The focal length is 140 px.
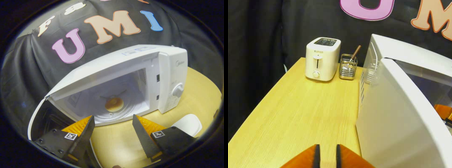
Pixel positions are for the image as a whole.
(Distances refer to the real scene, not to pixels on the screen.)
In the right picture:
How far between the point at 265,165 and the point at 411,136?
12.21 inches

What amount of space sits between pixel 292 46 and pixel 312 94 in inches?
16.28

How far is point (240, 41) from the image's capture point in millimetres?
400

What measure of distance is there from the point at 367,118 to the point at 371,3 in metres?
0.611

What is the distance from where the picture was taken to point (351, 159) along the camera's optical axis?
0.335ft

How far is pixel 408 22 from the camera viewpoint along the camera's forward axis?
55.1 centimetres

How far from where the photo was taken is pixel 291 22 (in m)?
0.637

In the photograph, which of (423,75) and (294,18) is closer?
(423,75)

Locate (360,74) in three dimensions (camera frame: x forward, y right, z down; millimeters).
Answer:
(674, 102, -53)

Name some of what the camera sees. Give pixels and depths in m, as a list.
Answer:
- door (405, 136): 0.151 m

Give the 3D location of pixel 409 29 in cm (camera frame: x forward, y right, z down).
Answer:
(57.3, 36.2, -31.7)

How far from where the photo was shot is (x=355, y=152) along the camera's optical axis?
30.8 centimetres

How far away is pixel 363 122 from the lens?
0.322m

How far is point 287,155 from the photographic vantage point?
266mm

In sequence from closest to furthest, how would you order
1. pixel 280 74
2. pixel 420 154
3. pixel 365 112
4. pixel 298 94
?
pixel 420 154
pixel 365 112
pixel 298 94
pixel 280 74

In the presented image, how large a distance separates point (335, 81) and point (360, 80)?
4.32 inches

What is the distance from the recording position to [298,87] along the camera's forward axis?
50.6 centimetres

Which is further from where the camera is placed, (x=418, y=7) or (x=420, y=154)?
(x=418, y=7)
